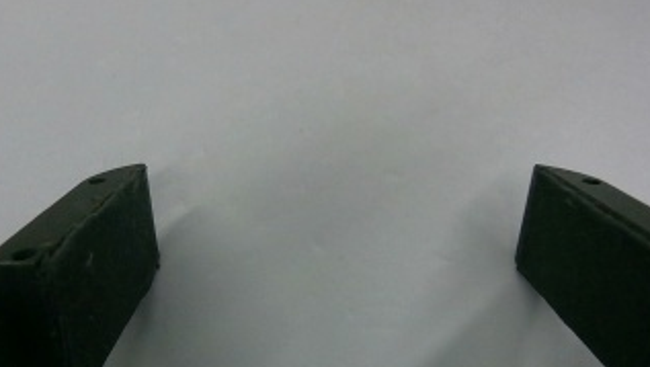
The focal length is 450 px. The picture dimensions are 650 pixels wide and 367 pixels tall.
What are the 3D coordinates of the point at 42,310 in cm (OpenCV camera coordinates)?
(-4.2, 1.9, 6.3)

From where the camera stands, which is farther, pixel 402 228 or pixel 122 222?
pixel 402 228

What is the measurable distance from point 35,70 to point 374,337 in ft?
0.45

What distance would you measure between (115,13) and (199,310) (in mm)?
106

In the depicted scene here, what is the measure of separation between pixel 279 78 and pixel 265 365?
8.9 centimetres

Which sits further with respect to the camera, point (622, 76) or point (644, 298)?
point (622, 76)

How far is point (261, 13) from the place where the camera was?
0.15 meters

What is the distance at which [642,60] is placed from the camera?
15.5 cm

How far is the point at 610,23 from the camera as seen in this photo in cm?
16.0

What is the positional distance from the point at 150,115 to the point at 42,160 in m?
0.04

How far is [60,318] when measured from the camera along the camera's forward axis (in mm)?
65

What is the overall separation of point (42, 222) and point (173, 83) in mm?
83

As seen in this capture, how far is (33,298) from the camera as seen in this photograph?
0.207 ft

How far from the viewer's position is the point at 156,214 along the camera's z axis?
132 millimetres

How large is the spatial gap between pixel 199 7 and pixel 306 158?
6.8 centimetres

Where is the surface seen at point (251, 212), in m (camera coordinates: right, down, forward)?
(-0.022, 0.009, 0.133)

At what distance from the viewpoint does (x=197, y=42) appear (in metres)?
0.15

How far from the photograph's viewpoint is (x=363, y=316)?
4.92 inches

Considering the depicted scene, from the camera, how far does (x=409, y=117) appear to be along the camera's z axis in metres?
0.14

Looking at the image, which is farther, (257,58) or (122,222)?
(257,58)

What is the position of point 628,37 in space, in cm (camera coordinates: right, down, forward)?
(10.4, -5.0, 15.8)
